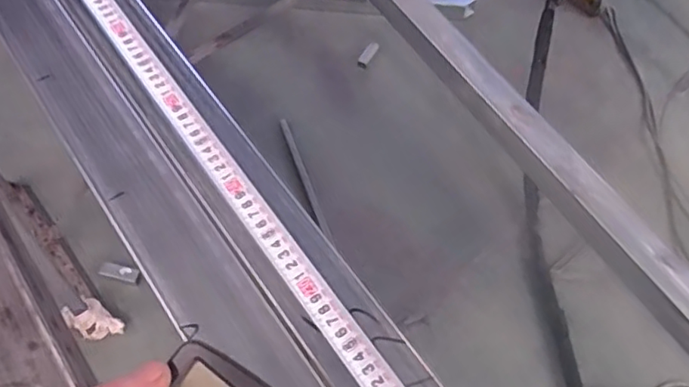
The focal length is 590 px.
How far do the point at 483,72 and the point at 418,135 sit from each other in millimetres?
900

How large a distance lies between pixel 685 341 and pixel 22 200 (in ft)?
5.01

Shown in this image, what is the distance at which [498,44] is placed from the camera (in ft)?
5.55

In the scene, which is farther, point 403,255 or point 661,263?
point 403,255

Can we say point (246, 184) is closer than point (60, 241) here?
Yes

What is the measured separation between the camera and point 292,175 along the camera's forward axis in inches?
58.00

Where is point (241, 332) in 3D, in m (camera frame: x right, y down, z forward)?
(-0.069, 0.093, 0.399)

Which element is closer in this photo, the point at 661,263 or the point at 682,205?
the point at 661,263

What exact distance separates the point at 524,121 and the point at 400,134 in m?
0.94

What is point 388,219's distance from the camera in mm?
1464

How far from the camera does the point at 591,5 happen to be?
178.5 cm

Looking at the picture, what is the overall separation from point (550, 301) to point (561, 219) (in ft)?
0.66

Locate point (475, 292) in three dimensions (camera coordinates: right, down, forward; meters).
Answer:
(0.297, 0.225, 1.347)

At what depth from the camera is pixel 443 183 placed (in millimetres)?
1506

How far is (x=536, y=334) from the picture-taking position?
129.4cm

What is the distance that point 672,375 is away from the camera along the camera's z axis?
4.111 ft

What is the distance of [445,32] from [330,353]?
43.5 centimetres

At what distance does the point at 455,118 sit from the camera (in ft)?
5.14

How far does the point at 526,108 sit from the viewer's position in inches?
26.03

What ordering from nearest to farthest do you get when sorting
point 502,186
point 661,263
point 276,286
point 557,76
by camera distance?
point 276,286, point 661,263, point 502,186, point 557,76

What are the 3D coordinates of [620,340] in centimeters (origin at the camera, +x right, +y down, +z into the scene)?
(59.8, 31.8, 128.6)

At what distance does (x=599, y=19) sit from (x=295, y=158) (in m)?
1.02

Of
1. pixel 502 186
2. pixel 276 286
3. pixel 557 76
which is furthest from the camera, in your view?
pixel 557 76
